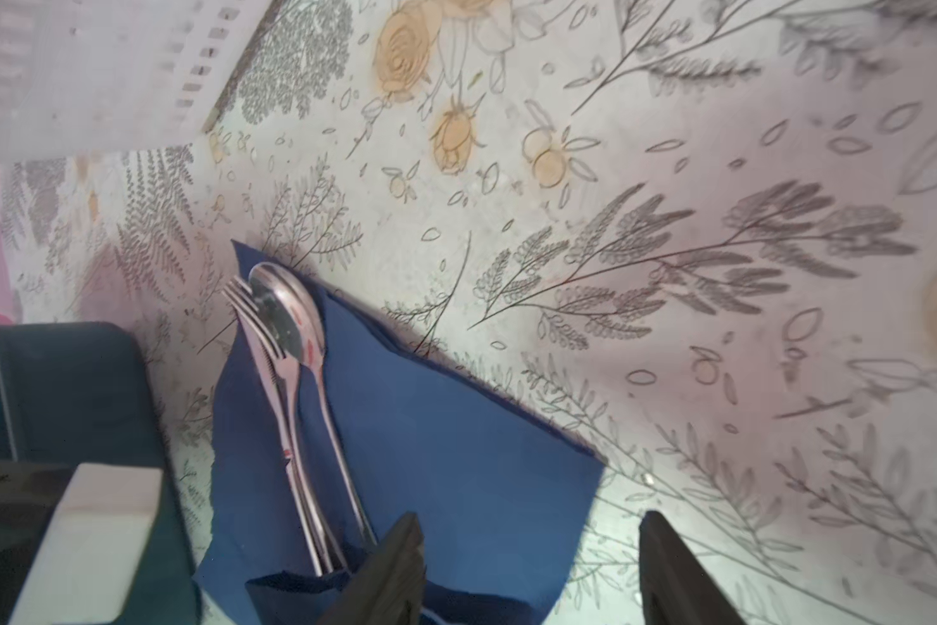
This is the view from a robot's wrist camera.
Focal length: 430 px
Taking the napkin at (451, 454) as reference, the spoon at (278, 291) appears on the left side in the photo.
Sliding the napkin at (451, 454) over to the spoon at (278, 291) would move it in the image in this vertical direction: up.
